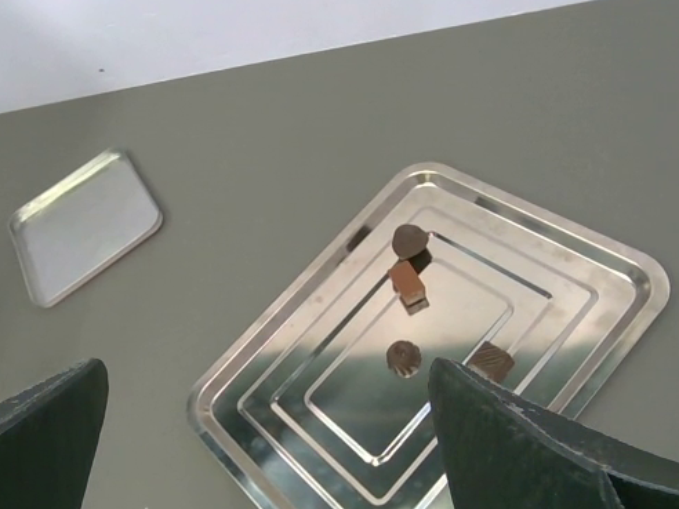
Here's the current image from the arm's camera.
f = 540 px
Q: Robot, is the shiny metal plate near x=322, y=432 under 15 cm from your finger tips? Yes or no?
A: No
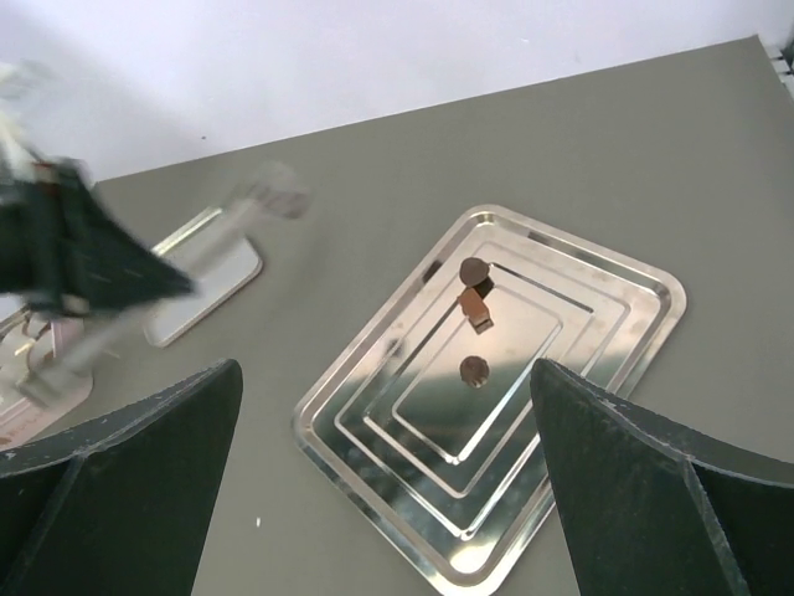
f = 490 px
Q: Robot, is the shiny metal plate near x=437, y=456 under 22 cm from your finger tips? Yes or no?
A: No
